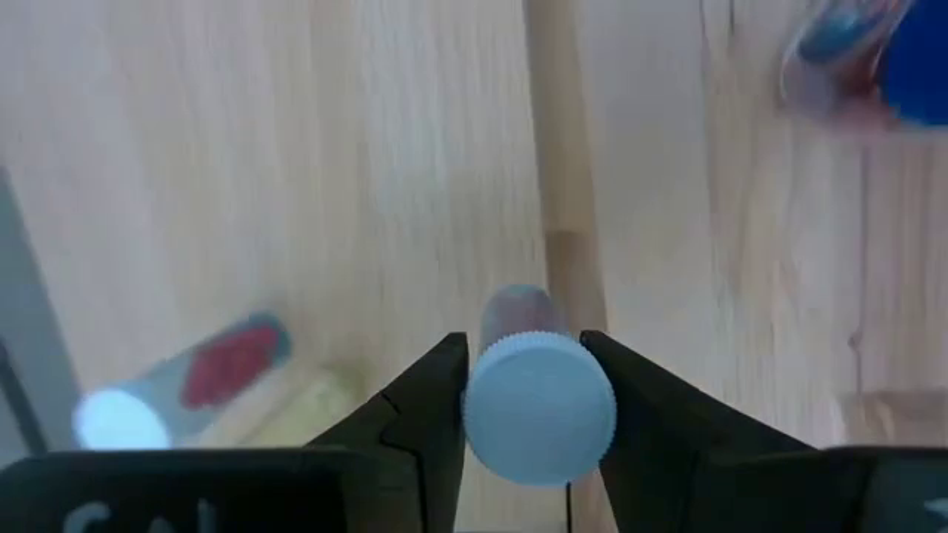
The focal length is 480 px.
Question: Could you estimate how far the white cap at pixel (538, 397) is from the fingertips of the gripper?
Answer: 3.3cm

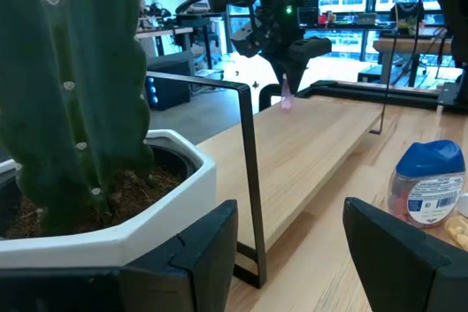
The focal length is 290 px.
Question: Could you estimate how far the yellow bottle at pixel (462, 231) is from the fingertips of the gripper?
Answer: 27.6cm

